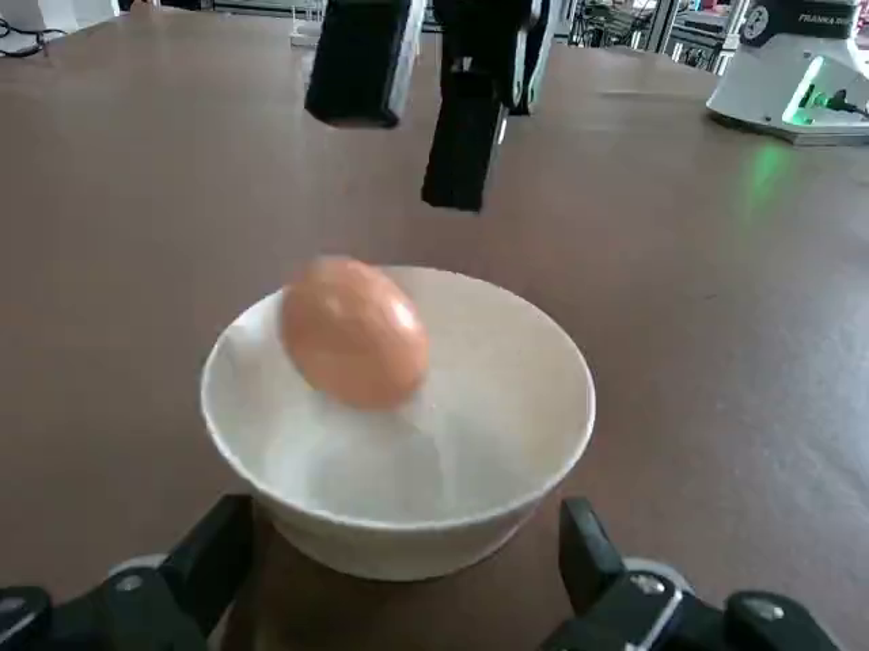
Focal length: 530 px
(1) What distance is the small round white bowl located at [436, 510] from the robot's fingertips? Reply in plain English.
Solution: approx 1.6 cm
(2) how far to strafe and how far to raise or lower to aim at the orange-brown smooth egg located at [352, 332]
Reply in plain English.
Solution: Translate 1.9 cm left and 4.9 cm up.
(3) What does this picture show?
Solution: A robot's camera view shows a brown egg at a white bowl on a brown table, with black gripper fingers at the bottom, another gripper above and a white robot base in the background.
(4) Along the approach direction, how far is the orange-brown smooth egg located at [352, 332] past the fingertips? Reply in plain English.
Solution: Close to 1.9 cm.
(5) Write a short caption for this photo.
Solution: A brown egg and a white bowl sit between robot grippers at a brown table.
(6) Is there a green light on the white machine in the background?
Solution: Yes, it has a green light.
